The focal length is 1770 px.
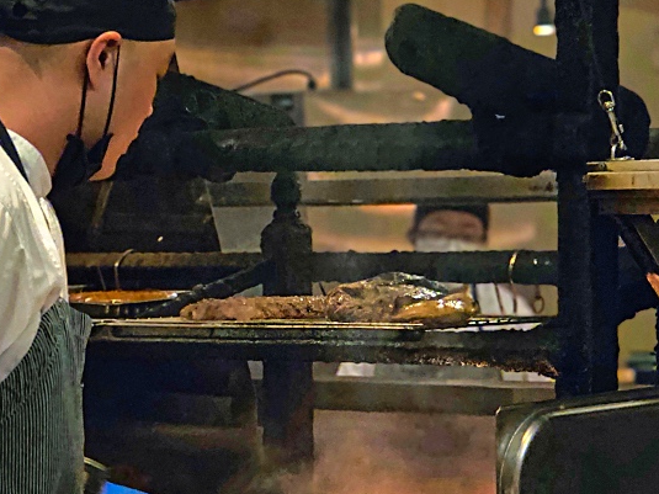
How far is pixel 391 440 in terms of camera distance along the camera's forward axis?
3.42 m

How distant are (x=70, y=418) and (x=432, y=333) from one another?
704 mm

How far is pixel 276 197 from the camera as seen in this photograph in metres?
3.04

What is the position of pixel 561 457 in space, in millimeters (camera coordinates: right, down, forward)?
(299, 273, 2322)

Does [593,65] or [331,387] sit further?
[331,387]

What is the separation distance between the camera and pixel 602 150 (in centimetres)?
256

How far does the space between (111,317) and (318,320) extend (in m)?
0.40

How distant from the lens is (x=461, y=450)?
3.42 metres

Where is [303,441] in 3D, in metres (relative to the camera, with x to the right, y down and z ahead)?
(-0.05, 0.35, 3.15)

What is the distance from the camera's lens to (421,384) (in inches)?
142

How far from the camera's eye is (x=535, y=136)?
2.58m

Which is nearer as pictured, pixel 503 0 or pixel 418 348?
pixel 418 348

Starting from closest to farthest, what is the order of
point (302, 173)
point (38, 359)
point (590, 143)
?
point (38, 359), point (590, 143), point (302, 173)

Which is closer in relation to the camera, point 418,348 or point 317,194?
point 418,348

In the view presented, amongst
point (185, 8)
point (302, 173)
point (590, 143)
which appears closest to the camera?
point (590, 143)

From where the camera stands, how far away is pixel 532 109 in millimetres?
2648

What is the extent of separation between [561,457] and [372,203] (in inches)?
48.9

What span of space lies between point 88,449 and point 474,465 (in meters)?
0.73

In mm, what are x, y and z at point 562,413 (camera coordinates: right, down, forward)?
(302, 217, 2336)

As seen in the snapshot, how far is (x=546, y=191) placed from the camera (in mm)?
3504

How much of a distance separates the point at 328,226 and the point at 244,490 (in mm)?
3600

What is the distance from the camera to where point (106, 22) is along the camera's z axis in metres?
2.08

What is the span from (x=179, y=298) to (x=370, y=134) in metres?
0.45
